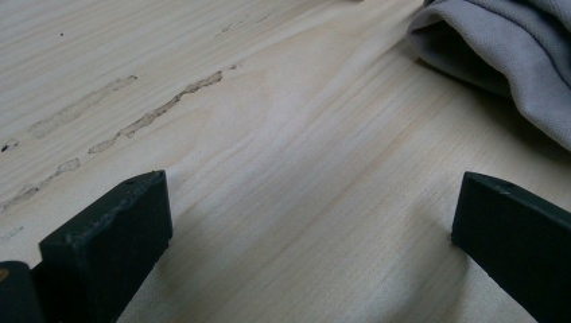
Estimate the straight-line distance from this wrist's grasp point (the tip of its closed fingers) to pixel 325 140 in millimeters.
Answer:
17

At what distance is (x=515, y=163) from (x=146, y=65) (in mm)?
162

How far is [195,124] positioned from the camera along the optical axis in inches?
4.72

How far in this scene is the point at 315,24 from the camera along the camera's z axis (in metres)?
0.15

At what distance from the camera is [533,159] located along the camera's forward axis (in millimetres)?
114

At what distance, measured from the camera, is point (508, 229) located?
0.07 metres

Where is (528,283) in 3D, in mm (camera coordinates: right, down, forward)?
(55, 28, 66)

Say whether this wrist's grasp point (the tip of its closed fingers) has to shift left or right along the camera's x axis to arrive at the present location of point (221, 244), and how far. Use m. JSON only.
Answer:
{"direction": "left", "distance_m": 0.031}

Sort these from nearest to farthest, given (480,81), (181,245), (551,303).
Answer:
(551,303)
(181,245)
(480,81)

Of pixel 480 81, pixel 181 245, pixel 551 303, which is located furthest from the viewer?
pixel 480 81

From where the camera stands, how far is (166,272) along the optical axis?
0.312 ft

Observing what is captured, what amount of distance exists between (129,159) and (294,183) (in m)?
0.06

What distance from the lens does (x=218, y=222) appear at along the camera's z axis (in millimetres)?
102

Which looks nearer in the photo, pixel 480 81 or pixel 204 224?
pixel 204 224

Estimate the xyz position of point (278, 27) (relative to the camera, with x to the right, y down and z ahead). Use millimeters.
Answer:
(-4, -67, 145)

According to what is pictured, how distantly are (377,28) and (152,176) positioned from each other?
126 mm

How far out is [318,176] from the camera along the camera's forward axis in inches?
4.34

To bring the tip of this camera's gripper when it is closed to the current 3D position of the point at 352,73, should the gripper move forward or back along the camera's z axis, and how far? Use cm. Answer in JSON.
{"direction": "forward", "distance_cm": 1.9}

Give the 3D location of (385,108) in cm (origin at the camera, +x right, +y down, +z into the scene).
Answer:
(4.3, -2.3, 12.4)

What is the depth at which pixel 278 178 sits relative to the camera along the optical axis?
110mm

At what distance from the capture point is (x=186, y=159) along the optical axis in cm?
11.3

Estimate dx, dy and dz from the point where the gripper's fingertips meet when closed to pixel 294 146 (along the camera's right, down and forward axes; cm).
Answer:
(-0.6, -1.4, 0.2)

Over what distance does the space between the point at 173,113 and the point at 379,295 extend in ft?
0.34

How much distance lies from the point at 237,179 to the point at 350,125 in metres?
0.05

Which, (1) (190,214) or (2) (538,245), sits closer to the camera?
(2) (538,245)

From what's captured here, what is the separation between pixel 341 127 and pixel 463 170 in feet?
0.16

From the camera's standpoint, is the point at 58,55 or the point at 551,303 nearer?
the point at 551,303
